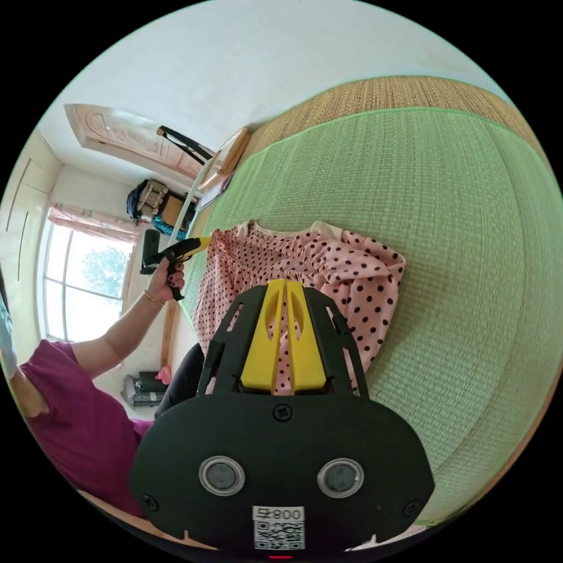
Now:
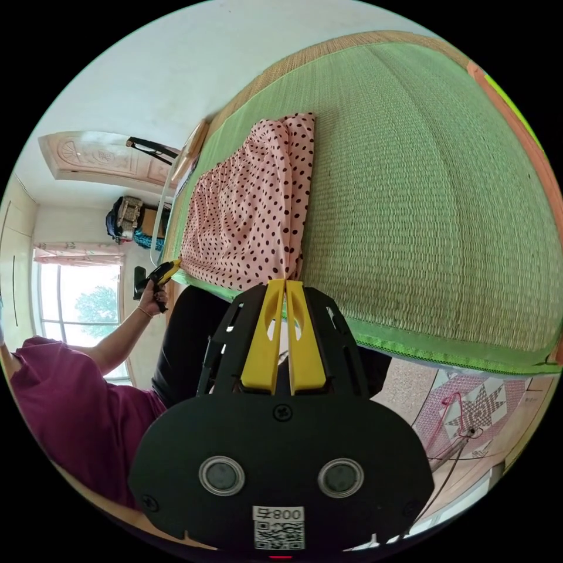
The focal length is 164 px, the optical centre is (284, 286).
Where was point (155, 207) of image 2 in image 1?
[181, 197]
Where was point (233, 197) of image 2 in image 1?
hidden
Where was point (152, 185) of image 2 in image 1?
[181, 175]
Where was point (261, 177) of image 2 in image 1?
hidden
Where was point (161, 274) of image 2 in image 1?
moved
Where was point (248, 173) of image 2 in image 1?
hidden
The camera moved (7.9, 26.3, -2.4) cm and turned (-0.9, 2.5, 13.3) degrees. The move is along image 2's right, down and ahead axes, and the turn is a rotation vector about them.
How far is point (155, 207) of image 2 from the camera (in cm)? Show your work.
Same point in image 1: (181, 197)
Lens distortion: too large to triangulate
Depth ≈ 203.6 cm
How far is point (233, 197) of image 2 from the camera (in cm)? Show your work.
Same point in image 1: hidden, so can't triangulate
Depth ≈ 33.4 cm
